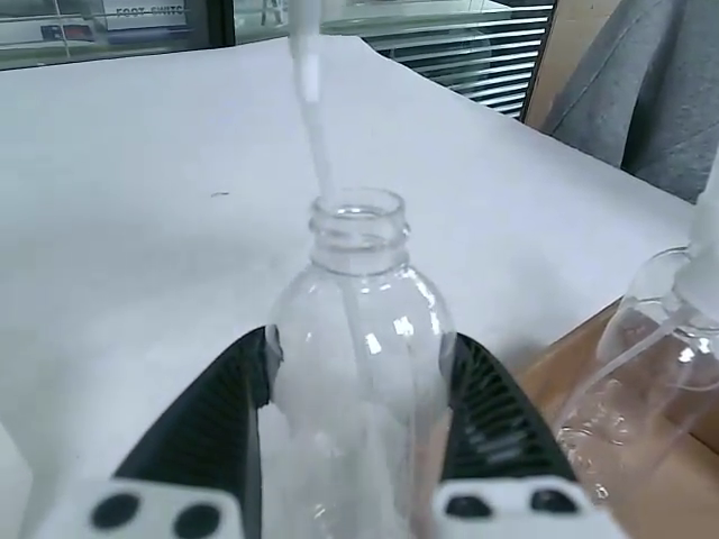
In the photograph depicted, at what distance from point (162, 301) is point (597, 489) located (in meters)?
0.24

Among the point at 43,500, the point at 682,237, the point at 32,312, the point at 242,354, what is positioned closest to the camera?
the point at 242,354

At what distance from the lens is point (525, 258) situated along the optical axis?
36.0 cm

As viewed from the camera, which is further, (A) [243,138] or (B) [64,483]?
(A) [243,138]

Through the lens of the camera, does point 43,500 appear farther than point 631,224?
No

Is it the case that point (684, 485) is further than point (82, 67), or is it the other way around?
point (82, 67)

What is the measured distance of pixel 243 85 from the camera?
538 mm

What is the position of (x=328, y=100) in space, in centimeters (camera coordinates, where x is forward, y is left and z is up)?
(53.3, 4.4, 17.8)

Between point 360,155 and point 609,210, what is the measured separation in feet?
0.71

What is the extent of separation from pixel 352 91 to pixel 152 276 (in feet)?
1.14

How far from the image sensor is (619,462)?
0.788 feet

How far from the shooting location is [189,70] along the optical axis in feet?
1.82

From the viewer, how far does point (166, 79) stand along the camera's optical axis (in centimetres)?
52.7

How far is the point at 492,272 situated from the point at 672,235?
176mm

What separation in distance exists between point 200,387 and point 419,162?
374 millimetres

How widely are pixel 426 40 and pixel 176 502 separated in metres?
0.95

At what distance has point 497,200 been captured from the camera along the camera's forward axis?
0.42m

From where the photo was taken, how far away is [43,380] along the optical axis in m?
0.24

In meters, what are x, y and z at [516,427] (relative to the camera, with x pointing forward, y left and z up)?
(0.098, -0.028, -0.030)

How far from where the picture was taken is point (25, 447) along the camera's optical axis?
21.4 centimetres

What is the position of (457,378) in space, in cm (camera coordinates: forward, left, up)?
(12.3, -2.1, -2.6)

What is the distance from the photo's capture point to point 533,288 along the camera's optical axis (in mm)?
336

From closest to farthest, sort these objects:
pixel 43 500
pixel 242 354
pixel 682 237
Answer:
1. pixel 242 354
2. pixel 43 500
3. pixel 682 237
